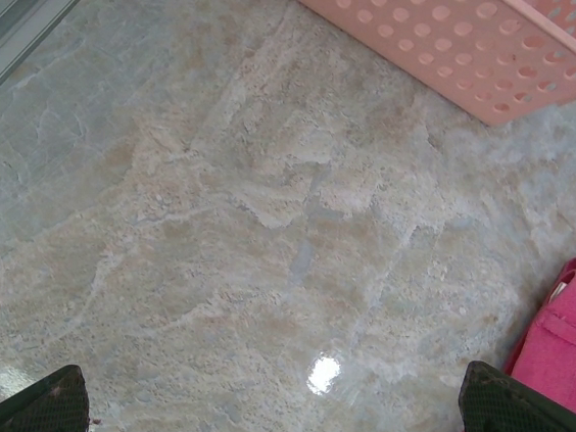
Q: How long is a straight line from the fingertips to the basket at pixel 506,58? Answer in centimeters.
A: Around 22.1 cm, I'd say.
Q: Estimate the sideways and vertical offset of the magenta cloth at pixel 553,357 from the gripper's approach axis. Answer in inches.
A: Shift 6.9 in right and 3.9 in down.
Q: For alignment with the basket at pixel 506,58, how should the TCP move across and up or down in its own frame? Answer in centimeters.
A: The gripper should go 12.6 cm right and 6.8 cm up.
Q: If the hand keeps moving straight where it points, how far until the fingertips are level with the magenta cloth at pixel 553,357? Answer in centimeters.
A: I'd say 12.1 cm.
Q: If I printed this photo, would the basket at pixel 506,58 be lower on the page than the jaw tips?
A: No.
